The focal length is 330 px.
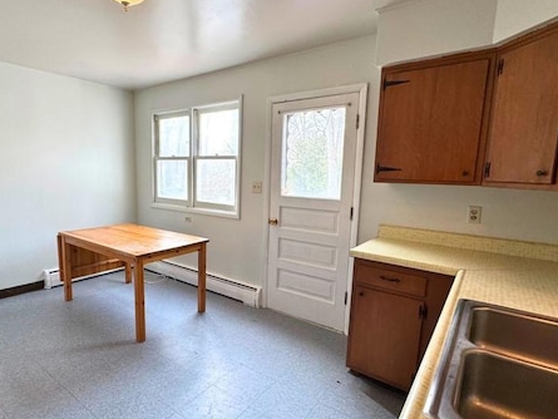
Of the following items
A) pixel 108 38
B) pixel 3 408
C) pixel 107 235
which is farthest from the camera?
pixel 107 235

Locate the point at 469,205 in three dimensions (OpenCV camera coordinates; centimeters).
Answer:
(127, -2, 236)

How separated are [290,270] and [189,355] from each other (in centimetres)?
122

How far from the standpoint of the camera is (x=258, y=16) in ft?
7.43

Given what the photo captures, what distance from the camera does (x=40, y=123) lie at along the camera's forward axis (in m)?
3.35

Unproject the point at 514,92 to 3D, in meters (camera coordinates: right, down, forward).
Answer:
(1.22, -0.61, 1.88)

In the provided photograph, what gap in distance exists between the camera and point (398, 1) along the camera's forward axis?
2155 mm

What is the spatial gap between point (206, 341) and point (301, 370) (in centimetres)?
81

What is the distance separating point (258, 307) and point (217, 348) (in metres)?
0.84

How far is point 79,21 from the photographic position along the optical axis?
2.25 m

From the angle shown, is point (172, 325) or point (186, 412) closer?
point (186, 412)

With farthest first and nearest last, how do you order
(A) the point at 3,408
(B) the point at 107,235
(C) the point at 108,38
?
1. (B) the point at 107,235
2. (C) the point at 108,38
3. (A) the point at 3,408

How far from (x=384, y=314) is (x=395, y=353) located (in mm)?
248

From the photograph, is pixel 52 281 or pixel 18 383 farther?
pixel 52 281

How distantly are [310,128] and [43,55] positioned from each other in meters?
2.58

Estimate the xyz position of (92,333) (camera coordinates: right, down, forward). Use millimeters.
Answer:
(-1612, 1060, 2599)

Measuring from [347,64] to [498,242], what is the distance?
5.56 ft

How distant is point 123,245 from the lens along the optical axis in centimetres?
275

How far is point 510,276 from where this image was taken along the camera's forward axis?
5.88ft

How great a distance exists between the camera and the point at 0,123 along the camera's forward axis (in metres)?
3.03

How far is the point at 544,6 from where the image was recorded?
172 centimetres

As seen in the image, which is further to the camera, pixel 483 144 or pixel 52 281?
pixel 52 281

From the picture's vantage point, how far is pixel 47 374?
204 centimetres
